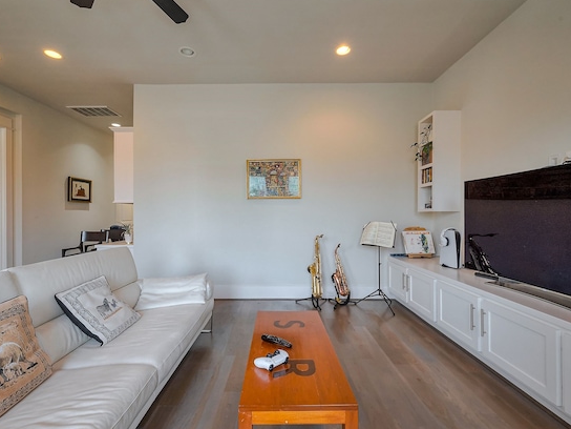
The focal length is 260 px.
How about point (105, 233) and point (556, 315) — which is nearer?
point (556, 315)

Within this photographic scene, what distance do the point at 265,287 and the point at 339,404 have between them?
104 inches

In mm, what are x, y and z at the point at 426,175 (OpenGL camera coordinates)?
(1777, 495, -3366)

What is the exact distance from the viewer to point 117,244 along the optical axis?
3703 mm

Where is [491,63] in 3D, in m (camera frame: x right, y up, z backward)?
(2.00, 1.46, -2.61)

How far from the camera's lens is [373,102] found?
364 cm

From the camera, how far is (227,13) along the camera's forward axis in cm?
228

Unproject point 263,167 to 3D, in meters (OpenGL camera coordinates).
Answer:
(-0.30, 0.64, -3.60)

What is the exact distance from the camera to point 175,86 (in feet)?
11.7

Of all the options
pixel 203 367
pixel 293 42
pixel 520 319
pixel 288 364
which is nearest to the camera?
pixel 288 364

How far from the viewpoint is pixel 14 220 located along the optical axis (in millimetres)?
3769

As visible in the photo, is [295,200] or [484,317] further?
[295,200]

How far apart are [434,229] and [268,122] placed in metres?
2.66

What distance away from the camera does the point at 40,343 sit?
4.28 ft

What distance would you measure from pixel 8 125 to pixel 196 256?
11.0ft

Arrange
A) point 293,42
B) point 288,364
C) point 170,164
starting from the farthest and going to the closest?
point 170,164 → point 293,42 → point 288,364

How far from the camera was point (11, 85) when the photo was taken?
353cm

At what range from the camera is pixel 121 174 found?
3612 mm

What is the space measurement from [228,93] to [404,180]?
2713mm

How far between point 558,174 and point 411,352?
5.42ft

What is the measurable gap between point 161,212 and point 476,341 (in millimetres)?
3679

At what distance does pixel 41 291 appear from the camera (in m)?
1.44

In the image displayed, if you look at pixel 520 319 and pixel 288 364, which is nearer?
pixel 288 364
